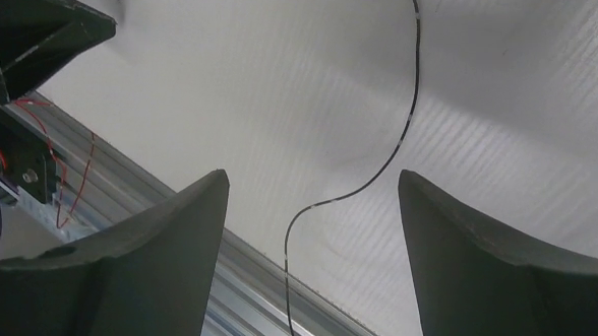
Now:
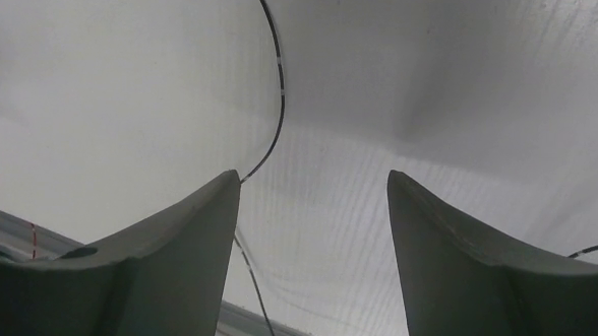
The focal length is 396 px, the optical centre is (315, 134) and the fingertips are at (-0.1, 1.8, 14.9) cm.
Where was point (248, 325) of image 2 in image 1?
[268, 277]
